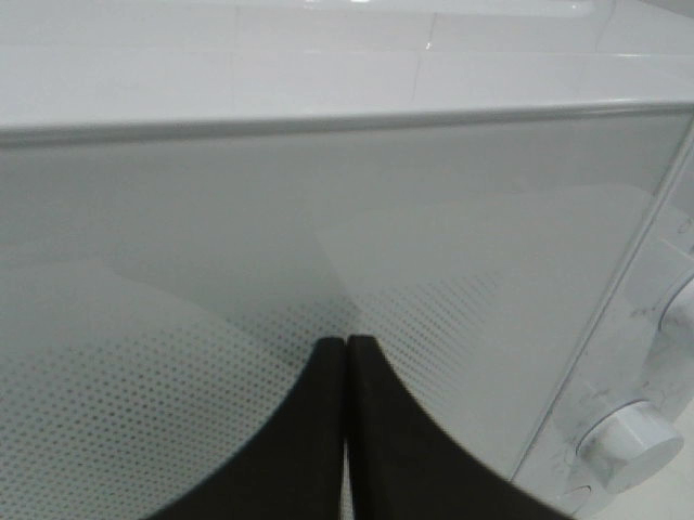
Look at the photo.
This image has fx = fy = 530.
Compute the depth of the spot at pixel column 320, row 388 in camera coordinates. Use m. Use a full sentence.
The range from the camera to the spot at pixel column 320, row 388 is 0.092 meters.
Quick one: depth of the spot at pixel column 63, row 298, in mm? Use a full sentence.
Relative to the camera, the spot at pixel column 63, row 298 sits at a depth of 92 millimeters.
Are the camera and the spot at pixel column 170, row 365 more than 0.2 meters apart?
No.
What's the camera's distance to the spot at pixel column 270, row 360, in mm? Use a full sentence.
From the lens, the spot at pixel column 270, row 360 is about 120 millimeters away.
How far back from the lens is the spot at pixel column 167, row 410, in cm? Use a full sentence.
The camera sees the spot at pixel column 167, row 410 at a depth of 11.5 centimeters.
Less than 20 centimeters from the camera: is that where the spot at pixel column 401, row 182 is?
Yes.
